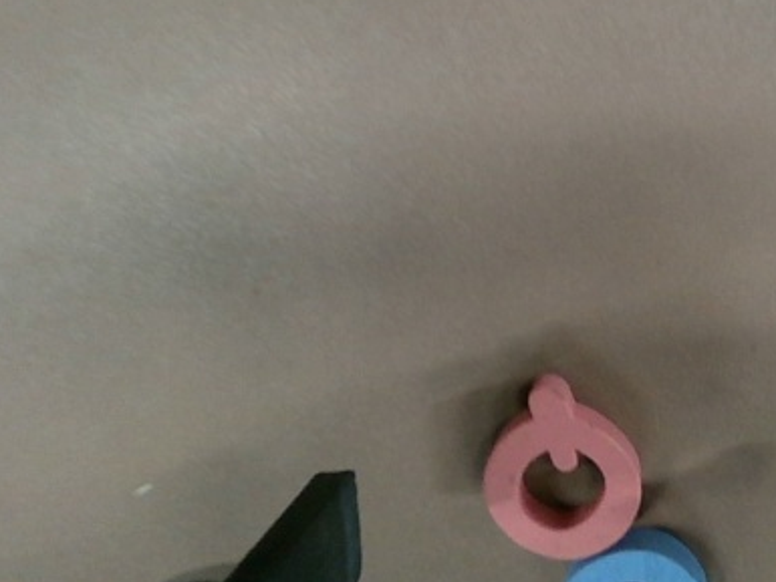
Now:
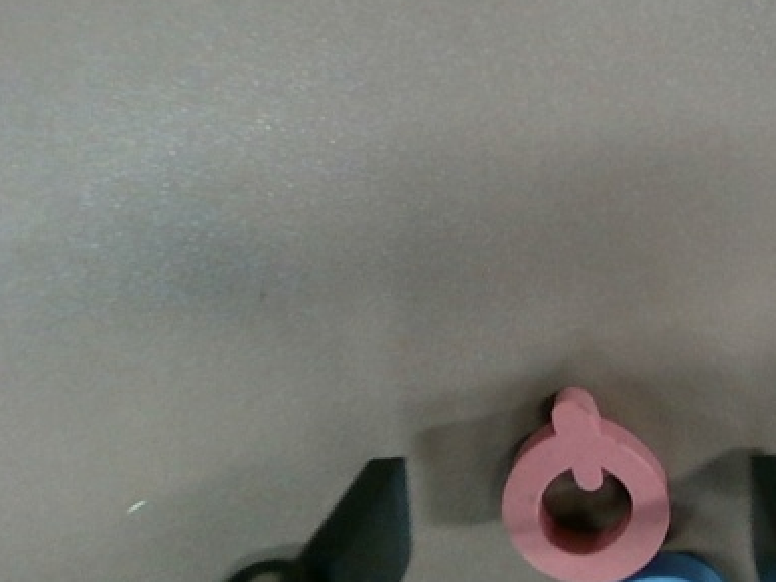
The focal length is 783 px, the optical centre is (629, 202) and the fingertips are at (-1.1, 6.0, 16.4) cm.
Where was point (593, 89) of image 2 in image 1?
[563, 94]
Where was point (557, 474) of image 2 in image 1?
[534, 456]
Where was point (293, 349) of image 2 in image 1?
[286, 341]
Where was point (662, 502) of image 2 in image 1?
[634, 481]
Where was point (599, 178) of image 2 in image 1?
[572, 177]
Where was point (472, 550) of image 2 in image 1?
[457, 526]
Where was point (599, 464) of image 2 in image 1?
[574, 446]
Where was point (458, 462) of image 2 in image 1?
[443, 443]
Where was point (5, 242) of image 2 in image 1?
[13, 244]
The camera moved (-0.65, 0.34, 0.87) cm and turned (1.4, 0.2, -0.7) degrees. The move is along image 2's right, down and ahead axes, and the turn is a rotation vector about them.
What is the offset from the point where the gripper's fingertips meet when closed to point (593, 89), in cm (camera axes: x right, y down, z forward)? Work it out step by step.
Match in image 1: (563, 94)
Lens distortion: small
Corrected for the turn = (563, 94) rotated by (-1.4, -0.2, 0.7) degrees = (562, 113)
Shift in x = 562 - 593 = -31 px
Pixels from centre = 562 - 629 = -67 px
Depth = (focal length * move right - pixels from centre * move ahead) / shift = (783 * (-0.65) - (-67) * 0.87) / (-31) = (-508.95 - (-58.29)) / (-31) = -450.66 / (-31) = 14.5 cm
Right of the camera = (x - centre x) * depth / focal length = (593 - 629) * 14.5 / 783 = -0.7 cm
Down from the camera = (y - centre y) * depth / focal length = (89 - 202) * 14.5 / 783 = -2.1 cm
Offset = (right, down, depth) - fingertips = (-0.7, -2.1, 14.5) - (-1.1, 6.0, 16.4) = (0.4, -8.1, -1.9) cm
Between the fingers? no
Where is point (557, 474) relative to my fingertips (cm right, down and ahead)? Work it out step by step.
Match in image 1: (534, 456)
Lens distortion: small
Corrected for the turn = (534, 456) rotated by (-1.4, -0.2, 0.7) degrees = (527, 476)
Shift in x = 527 - 557 = -30 px
Pixels from centre = 527 - 629 = -102 px
Depth = (focal length * move right - pixels from centre * move ahead) / shift = (783 * (-0.65) - (-102) * 0.87) / (-30) = (-508.95 - (-88.74)) / (-30) = -420.21 / (-30) = 14.0 cm
Right of the camera = (x - centre x) * depth / focal length = (557 - 629) * 14.0 / 783 = -1.3 cm
Down from the camera = (y - centre y) * depth / focal length = (474 - 202) * 14.0 / 783 = 4.9 cm
Offset = (right, down, depth) - fingertips = (-1.3, 4.9, 14.0) - (-1.1, 6.0, 16.4) = (-0.2, -1.1, -2.4) cm
Between the fingers? maybe
